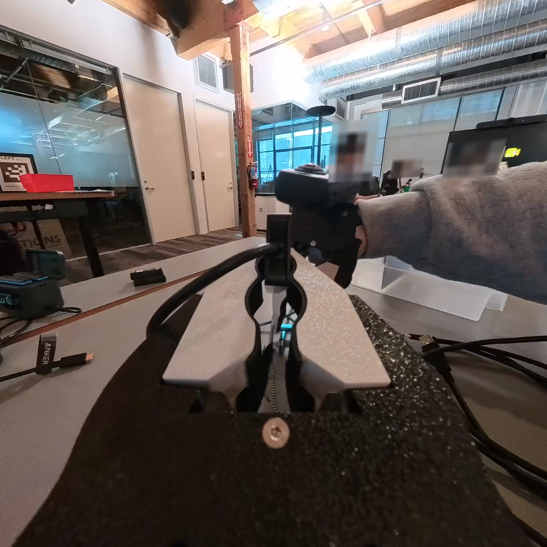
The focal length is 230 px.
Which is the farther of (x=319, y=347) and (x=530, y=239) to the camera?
(x=530, y=239)

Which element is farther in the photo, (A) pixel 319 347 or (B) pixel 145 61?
(B) pixel 145 61

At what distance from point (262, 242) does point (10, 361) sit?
0.635 meters

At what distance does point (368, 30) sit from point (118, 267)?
504.4 cm

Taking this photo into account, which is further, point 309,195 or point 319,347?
point 309,195

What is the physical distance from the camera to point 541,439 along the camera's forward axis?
0.556ft

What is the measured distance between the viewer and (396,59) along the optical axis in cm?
374.7

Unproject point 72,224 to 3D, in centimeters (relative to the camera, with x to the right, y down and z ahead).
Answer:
(-275.9, -67.8, 315.0)

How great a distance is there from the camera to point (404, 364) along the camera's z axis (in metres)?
0.068

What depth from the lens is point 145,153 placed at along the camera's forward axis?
3.603 m

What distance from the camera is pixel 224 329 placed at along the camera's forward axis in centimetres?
7.9

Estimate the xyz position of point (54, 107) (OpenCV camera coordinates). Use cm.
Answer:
(-259.8, -196.3, 271.9)

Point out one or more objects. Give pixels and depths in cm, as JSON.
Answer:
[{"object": "sleeve", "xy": [461, 230], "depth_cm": 22.5}, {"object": "slim black plastic USB hub", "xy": [277, 251], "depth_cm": 10.8}, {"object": "table", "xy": [35, 414], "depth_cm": 19.3}]

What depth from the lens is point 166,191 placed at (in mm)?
4007

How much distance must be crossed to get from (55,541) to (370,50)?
5.329 metres

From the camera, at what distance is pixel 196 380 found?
0.064 m

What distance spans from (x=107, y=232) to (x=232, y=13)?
338.9cm

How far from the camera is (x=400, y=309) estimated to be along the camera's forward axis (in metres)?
0.350
